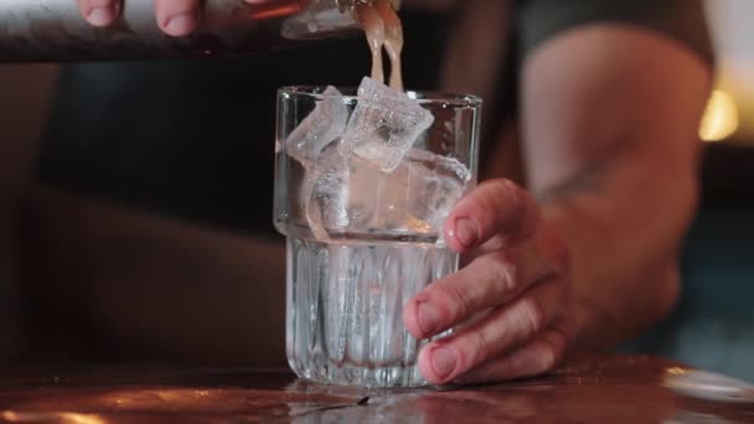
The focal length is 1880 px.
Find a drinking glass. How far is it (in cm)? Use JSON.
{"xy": [363, 233], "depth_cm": 75.8}
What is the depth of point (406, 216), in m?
0.756
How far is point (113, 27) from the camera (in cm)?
73.6
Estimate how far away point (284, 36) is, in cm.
74.5
